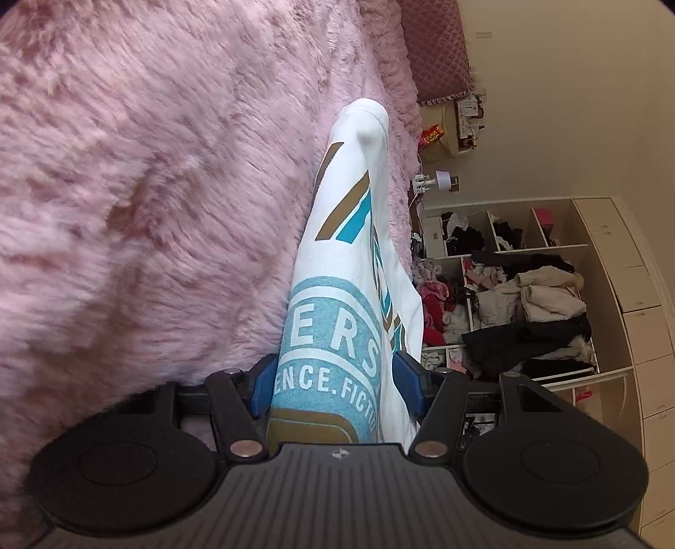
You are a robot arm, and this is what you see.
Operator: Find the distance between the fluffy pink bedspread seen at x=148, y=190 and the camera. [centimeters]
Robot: 7 centimeters.
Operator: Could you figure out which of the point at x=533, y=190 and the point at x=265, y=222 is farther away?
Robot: The point at x=533, y=190.
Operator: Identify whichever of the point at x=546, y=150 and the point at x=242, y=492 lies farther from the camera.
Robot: The point at x=546, y=150.
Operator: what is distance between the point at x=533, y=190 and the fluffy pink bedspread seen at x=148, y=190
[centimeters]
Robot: 303 centimeters.
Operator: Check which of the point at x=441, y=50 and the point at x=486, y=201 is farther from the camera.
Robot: The point at x=486, y=201.
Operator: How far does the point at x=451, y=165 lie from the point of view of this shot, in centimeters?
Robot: 230 centimeters.
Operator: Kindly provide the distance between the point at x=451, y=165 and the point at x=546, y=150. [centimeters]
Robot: 86 centimeters.
